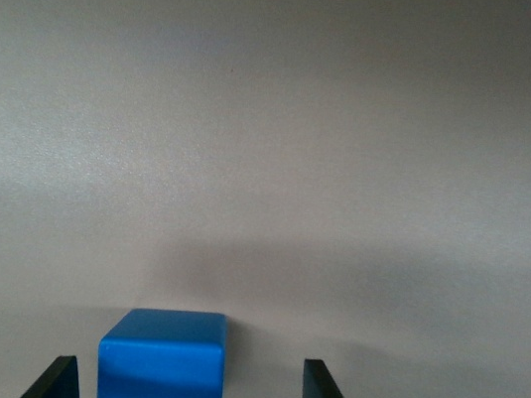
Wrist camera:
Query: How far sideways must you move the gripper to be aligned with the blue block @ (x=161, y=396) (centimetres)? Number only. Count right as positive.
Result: -1.2
